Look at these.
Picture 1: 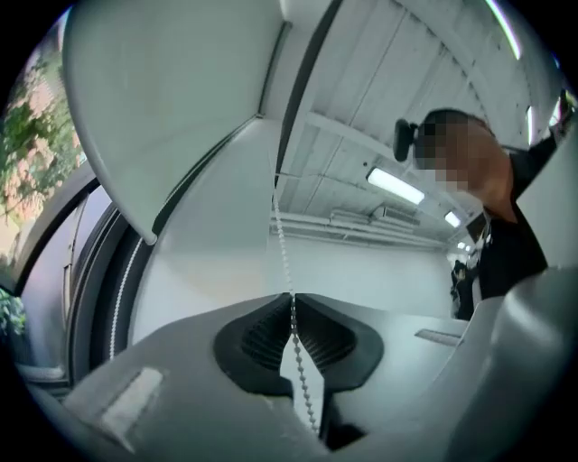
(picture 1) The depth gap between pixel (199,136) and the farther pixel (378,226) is 1.86 meters.
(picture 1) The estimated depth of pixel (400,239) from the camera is 2.40 meters.
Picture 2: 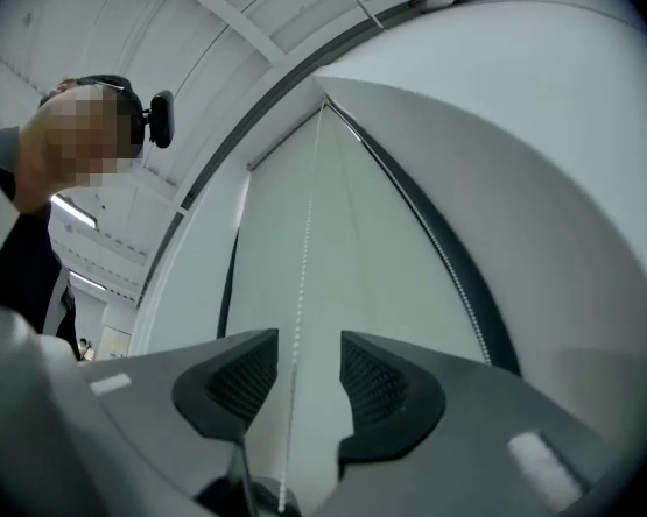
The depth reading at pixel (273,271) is 0.55 meters.
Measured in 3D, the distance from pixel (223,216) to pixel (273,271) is 0.50 meters.
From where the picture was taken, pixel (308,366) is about 0.36 meters away.
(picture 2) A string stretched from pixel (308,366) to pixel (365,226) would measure 0.34 meters.
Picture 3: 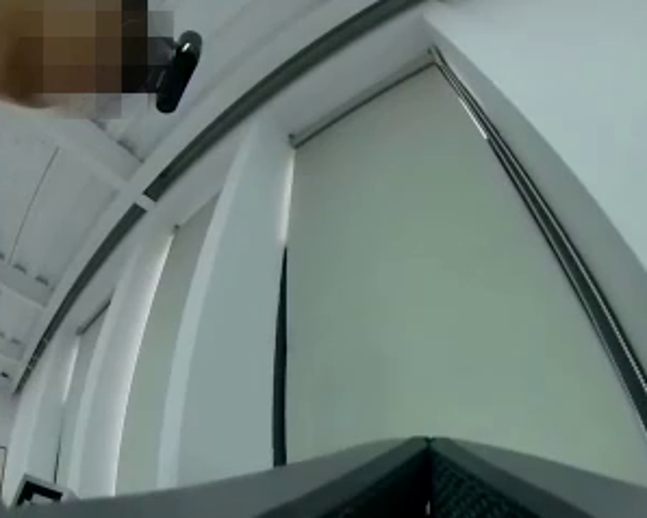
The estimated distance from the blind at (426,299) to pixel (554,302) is 0.27 meters.
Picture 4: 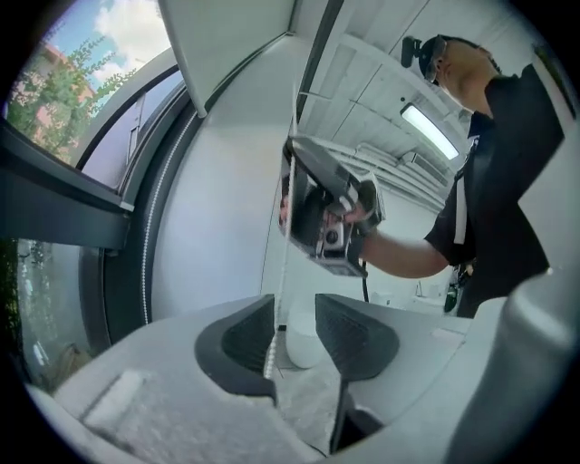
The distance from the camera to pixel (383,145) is 1.66 meters.
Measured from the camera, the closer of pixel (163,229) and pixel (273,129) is pixel (163,229).
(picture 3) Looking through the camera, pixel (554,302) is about 0.48 meters away.
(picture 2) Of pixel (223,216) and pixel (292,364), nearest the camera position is pixel (292,364).
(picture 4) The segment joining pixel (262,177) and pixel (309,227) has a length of 0.16 meters.
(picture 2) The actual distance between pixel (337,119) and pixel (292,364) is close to 1.00 meters.
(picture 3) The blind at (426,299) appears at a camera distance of 0.67 meters.
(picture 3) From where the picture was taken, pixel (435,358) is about 0.59 meters away.
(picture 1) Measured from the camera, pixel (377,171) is 1.27 meters away.
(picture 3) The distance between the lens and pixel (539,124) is 0.41 meters.
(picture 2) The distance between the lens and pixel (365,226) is 0.41 meters.
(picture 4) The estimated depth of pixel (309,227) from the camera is 0.20 meters.
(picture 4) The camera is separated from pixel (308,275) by 1.62 meters.
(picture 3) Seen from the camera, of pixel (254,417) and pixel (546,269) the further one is pixel (254,417).
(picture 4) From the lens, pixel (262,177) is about 0.28 meters away.
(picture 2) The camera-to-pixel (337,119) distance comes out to 0.72 meters.
